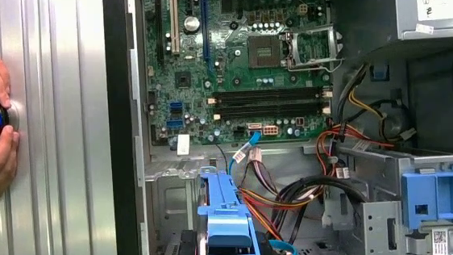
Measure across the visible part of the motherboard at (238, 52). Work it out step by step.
Physical size ≈ 24.5 cm
Opposite edges: (146, 55), (336, 49)
Size in the image = √((336 - 146)² + (55 - 49)²) = 190 px
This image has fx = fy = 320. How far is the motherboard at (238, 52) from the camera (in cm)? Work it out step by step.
Depth = focal length × physical size / size in the image = 320 × 24.5 / 190 = 41.3 cm
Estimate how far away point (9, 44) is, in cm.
45.0
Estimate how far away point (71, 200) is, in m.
0.450
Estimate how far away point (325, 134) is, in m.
0.405
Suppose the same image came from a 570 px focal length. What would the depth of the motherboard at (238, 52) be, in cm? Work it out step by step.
Depth = focal length × physical size / size in the image = 570 × 24.5 / 190 = 73.5 cm
